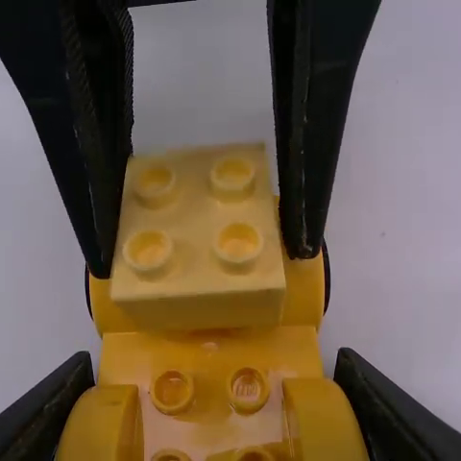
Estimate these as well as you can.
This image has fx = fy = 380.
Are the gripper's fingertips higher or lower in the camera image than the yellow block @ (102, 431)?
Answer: Higher
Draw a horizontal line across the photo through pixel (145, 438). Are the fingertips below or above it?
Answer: Above
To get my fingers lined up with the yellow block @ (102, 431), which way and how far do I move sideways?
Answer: Left: 0.021 m
